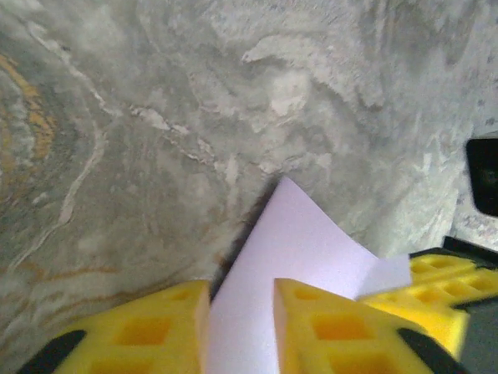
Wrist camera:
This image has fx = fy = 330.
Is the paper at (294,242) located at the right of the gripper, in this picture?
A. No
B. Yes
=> B. Yes
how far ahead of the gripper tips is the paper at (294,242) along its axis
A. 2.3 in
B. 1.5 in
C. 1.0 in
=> B. 1.5 in
